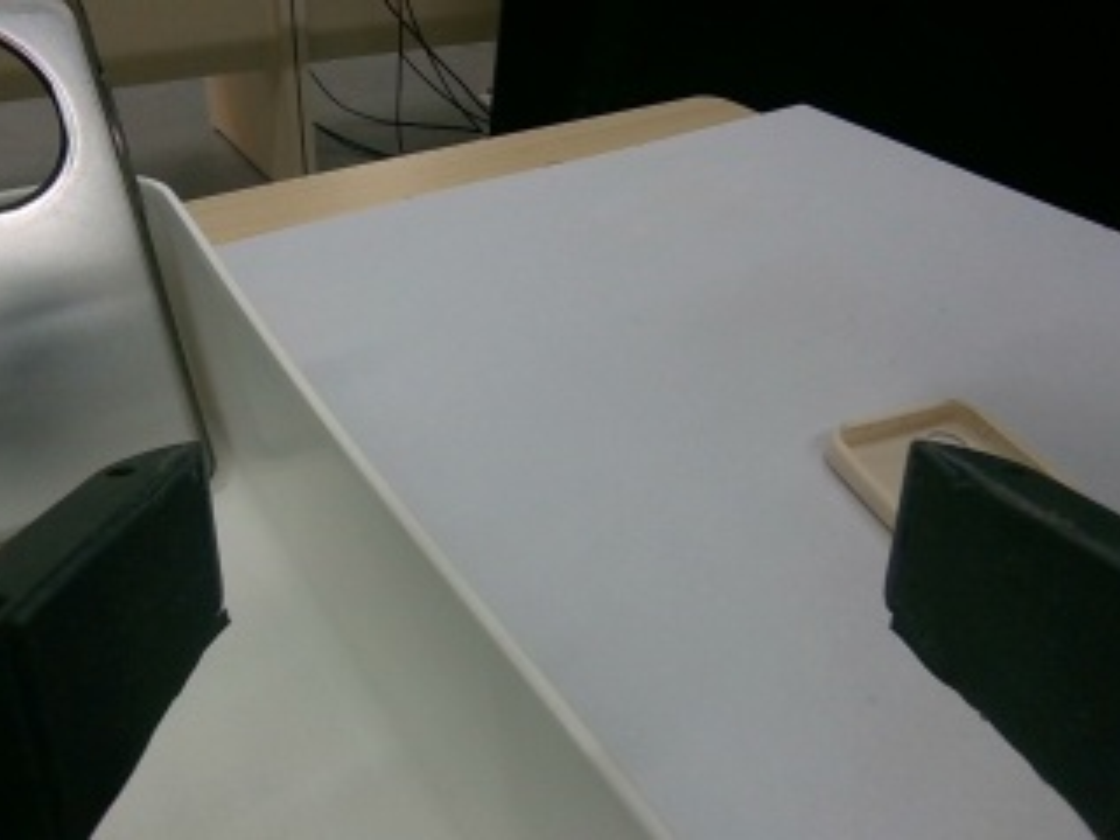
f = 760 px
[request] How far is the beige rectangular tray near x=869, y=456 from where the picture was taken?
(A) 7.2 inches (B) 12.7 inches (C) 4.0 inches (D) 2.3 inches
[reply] B
